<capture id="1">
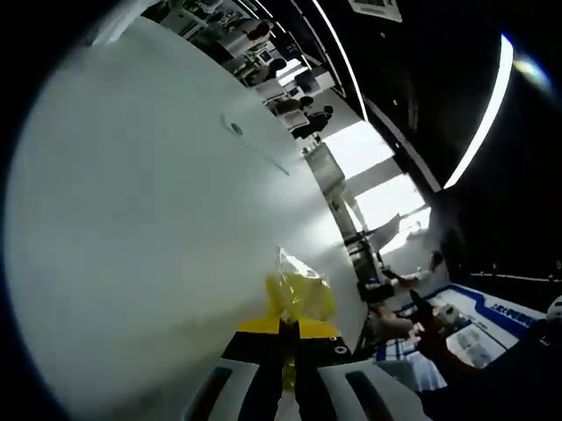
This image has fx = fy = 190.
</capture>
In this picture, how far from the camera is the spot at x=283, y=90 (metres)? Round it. 2.0
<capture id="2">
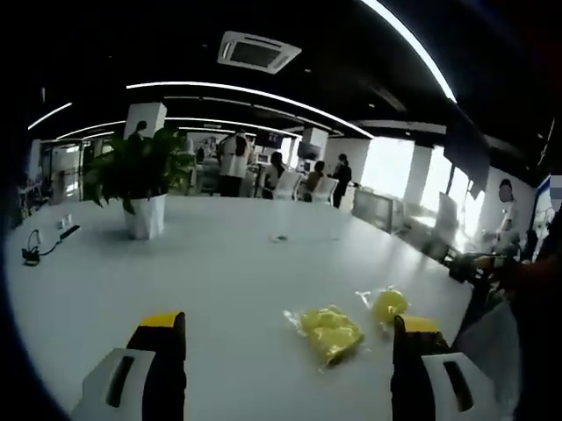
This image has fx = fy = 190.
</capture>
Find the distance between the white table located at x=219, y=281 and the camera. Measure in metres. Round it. 0.4
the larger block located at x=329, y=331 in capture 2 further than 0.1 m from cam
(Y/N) Y
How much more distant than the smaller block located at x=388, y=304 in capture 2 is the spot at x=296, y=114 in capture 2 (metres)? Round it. 4.7
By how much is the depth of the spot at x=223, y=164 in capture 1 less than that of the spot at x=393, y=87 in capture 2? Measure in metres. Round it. 1.9
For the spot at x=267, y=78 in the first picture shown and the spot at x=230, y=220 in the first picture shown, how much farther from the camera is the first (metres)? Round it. 1.6
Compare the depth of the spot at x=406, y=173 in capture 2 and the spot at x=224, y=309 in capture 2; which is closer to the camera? spot at x=224, y=309 in capture 2
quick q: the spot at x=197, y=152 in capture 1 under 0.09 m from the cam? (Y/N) N
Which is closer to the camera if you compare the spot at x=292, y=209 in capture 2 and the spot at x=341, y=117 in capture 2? spot at x=292, y=209 in capture 2
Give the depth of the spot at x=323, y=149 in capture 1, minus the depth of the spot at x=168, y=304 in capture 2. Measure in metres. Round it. 1.1
